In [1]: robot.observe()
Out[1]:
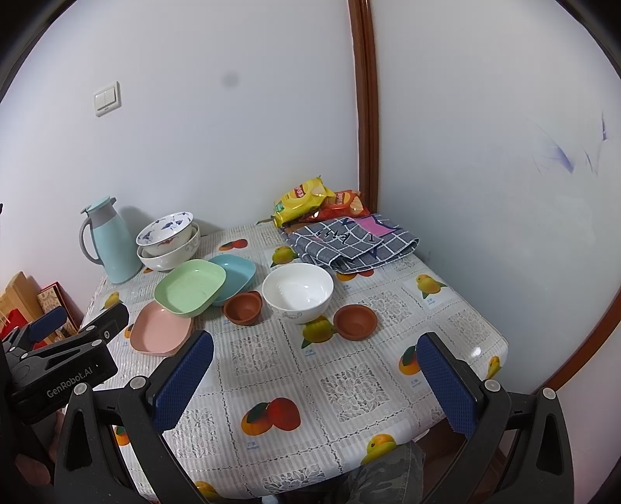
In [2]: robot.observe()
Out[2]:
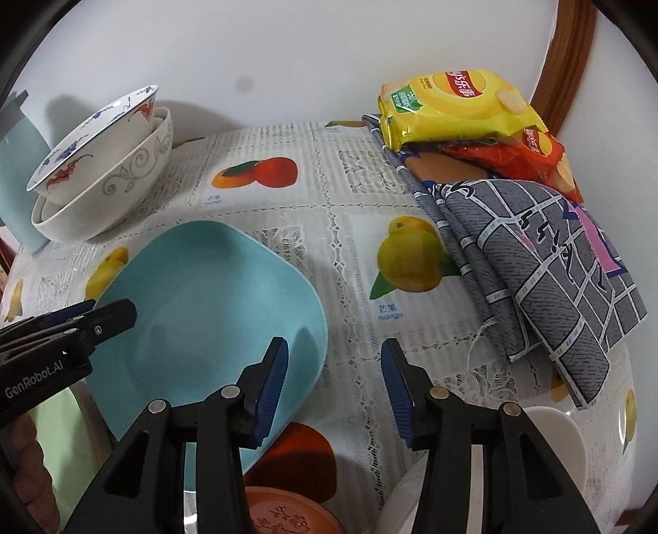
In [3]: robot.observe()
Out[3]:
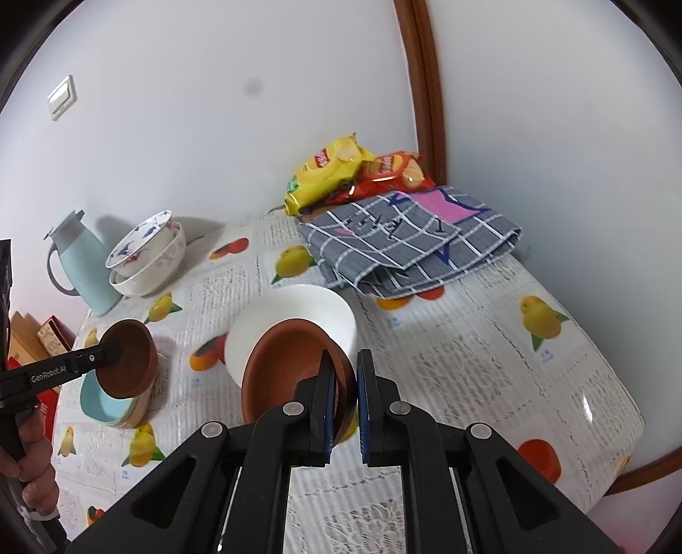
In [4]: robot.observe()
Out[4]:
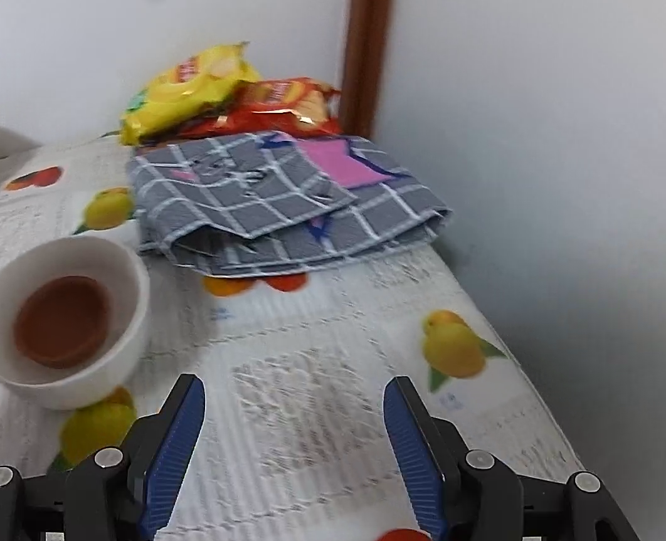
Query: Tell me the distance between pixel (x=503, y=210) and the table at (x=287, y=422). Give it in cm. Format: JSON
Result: {"answer_cm": 34.5}
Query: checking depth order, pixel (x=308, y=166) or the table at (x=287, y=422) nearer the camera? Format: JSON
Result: {"answer": "table at (x=287, y=422)"}
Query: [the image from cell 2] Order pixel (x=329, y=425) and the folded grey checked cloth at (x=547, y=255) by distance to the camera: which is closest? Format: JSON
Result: {"answer": "pixel (x=329, y=425)"}
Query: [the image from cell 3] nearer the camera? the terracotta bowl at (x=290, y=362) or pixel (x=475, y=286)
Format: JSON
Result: {"answer": "terracotta bowl at (x=290, y=362)"}
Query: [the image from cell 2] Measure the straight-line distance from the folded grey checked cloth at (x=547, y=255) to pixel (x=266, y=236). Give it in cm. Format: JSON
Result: {"answer_cm": 22.5}
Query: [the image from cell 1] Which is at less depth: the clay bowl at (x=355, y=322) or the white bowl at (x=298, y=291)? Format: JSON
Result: {"answer": "clay bowl"}
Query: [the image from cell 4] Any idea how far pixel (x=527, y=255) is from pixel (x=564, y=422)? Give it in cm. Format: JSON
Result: {"answer_cm": 19.5}
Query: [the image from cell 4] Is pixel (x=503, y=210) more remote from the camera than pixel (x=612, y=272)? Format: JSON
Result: {"answer": true}
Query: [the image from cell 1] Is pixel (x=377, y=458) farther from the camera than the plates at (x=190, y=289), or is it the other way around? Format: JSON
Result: {"answer": "plates at (x=190, y=289)"}
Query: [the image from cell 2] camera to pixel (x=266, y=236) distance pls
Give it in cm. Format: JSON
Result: {"answer_cm": 17.9}
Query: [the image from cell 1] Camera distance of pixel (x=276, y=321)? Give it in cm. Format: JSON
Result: {"answer_cm": 42.1}
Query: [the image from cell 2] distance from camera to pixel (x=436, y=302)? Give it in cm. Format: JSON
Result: {"answer_cm": 16.4}
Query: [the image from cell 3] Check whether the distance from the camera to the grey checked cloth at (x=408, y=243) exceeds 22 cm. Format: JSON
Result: {"answer": true}
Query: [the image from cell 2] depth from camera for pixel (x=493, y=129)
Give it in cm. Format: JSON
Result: {"answer_cm": 18.2}
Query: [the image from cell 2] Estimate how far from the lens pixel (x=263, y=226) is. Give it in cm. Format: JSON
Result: {"answer_cm": 18.4}
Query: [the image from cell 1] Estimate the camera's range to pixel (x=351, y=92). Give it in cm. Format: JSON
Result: {"answer_cm": 64.6}
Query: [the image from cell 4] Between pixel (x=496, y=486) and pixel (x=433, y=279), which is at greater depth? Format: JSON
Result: {"answer": "pixel (x=433, y=279)"}
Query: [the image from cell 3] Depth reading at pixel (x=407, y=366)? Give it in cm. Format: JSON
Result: {"answer_cm": 24.2}
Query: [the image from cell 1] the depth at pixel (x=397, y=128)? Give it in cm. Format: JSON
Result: {"answer_cm": 61.5}
